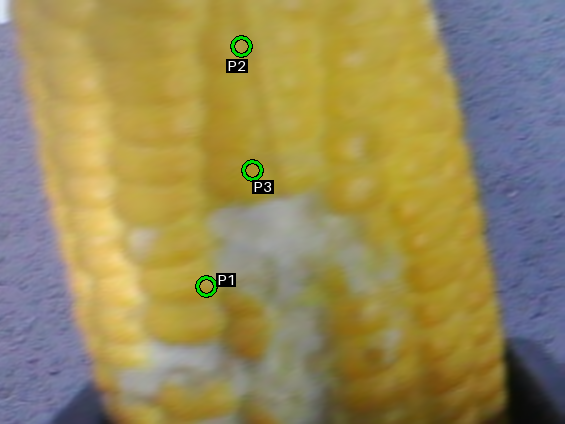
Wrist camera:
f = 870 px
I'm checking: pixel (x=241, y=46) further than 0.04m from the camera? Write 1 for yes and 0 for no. 1
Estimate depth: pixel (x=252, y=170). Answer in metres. 0.087m
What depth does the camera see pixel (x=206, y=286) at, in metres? 0.089m
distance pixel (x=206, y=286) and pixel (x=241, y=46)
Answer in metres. 0.025m
